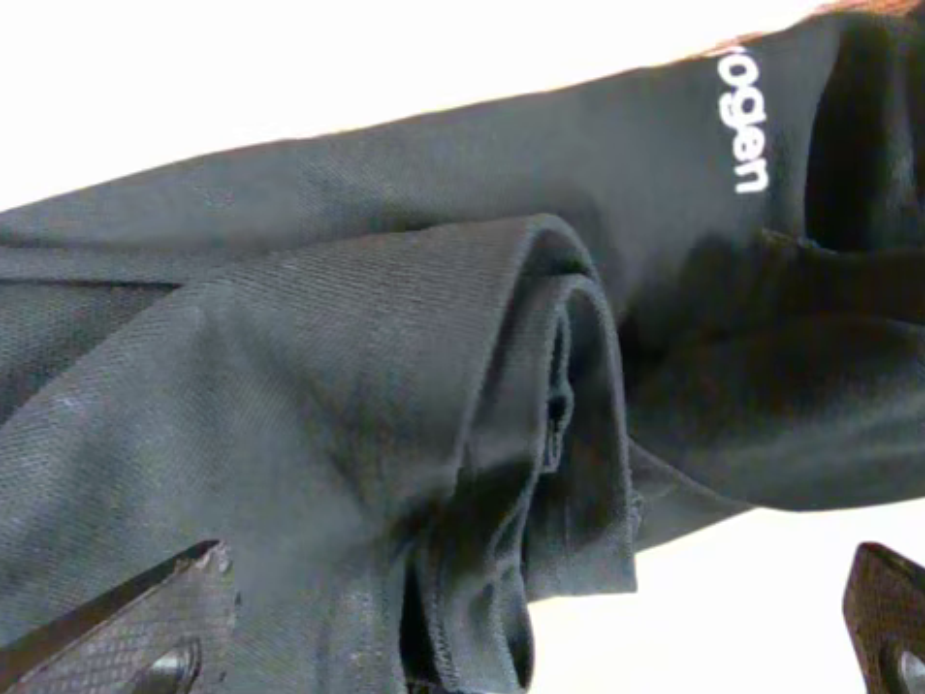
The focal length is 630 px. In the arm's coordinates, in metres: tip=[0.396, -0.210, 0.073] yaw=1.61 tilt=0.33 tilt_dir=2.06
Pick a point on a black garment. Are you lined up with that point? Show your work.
Black garment: pixel (249, 369)
Spot straight below the gripper: (477, 435)
Error right in the picture ≈ -0.048 m
Error up in the picture ≈ 0.013 m
Picture right, in the arm's axes = (cos(yaw), sin(yaw)) = (cos(1.61), sin(1.61)) = (-0.039, 0.999)
Picture up, in the arm's axes = (-sin(yaw), cos(yaw)) = (-0.999, -0.039)
Move = error right × picture right + error up × picture up = -0.048 × (-0.039, 0.999) + 0.013 × (-0.999, -0.039) = (-0.011, -0.048) m
New position = tip + move = (0.396, -0.210) + (-0.011, -0.048) = (0.385, -0.258) m
Length of the move = √((-0.011)² + (-0.048)²) = 0.049 m
Lined up (within 0.02 m)? 0.049 ≥ 0.02, so no
